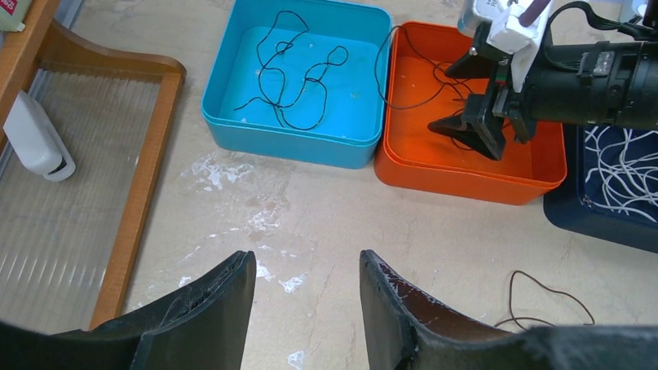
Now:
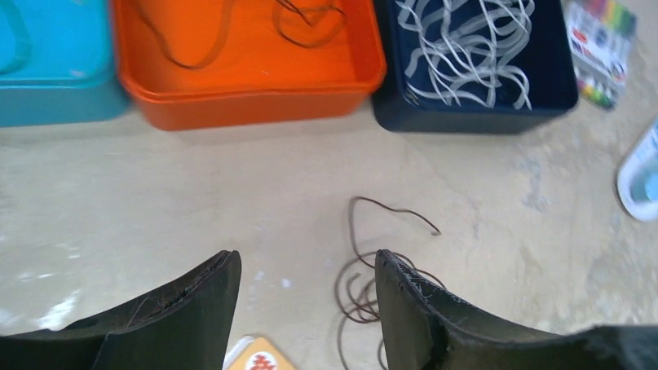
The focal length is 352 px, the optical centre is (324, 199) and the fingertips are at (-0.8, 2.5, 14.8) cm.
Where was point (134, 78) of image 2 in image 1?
[390, 146]
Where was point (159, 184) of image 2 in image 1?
[373, 218]
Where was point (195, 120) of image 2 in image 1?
[412, 181]
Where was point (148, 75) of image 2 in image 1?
[396, 147]
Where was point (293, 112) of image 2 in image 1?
[482, 193]
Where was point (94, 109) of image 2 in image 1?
[353, 160]
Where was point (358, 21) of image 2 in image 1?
[547, 137]
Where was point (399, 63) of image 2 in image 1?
[579, 173]
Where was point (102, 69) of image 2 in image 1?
[375, 136]
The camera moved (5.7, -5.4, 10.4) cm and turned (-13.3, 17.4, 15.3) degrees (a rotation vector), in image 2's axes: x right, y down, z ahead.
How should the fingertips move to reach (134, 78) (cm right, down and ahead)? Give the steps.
In image 1: (390, 146)
Lens distortion: small
Corrected for the turn = (390, 146) rotated by (13.3, -17.4, -15.3) degrees = (255, 56)
Disparity in x = 255 - 134 = 121 px
Pixels from centre = 255 - 324 = -69 px
Depth = (focal length * move right - pixels from centre * move ahead) / disparity = (352 * 5.7 - (-69) * 10.4) / 121 = (2006.4 - (-717.6)) / 121 = 2724 / 121 = 22.5 cm
Right of the camera: about -12.3 cm
Down from the camera: about -7.8 cm
Offset = (right, down, depth) - fingertips = (-12.3, -7.8, 22.5) - (-0.8, 2.5, 14.8) = (-11.5, -10.3, 7.7) cm
Between the fingers? no
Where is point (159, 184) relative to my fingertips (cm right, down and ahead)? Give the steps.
In image 1: (373, 218)
Lens distortion: small
Corrected for the turn = (373, 218) rotated by (13.3, -17.4, -15.3) degrees = (258, 136)
Disparity in x = 258 - 159 = 99 px
Pixels from centre = 258 - 324 = -66 px
Depth = (focal length * move right - pixels from centre * move ahead) / disparity = (352 * 5.7 - (-66) * 10.4) / 99 = (2006.4 - (-686.4)) / 99 = 2692.8 / 99 = 27.2 cm
Right of the camera = (x - centre x) * depth / focal length = (159 - 324) * 27.2 / 352 = -12.8 cm
Down from the camera = (y - centre y) * depth / focal length = (184 - 199) * 27.2 / 352 = -1.2 cm
Offset = (right, down, depth) - fingertips = (-12.8, -1.2, 27.2) - (-0.8, 2.5, 14.8) = (-12.0, -3.7, 12.4) cm
Between the fingers? no
